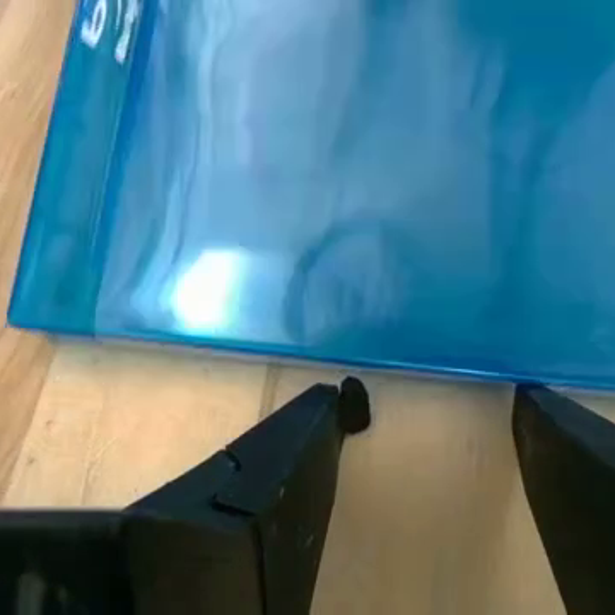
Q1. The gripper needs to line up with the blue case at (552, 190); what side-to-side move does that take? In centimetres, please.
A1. right: 2.9 cm

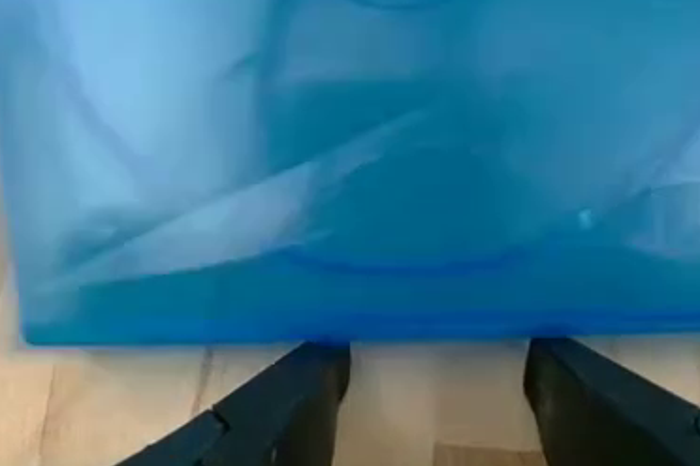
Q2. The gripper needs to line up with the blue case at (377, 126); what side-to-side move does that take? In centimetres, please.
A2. left: 1.1 cm

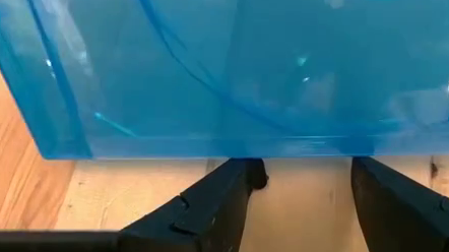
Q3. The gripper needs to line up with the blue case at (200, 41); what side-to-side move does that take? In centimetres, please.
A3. left: 3.6 cm

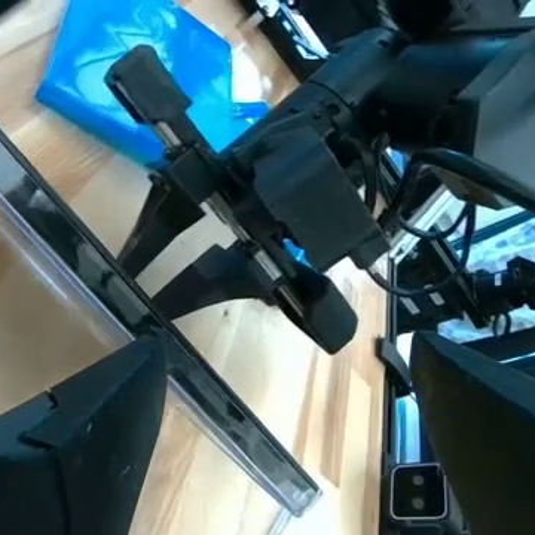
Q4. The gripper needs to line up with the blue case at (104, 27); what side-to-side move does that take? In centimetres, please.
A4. left: 10.8 cm

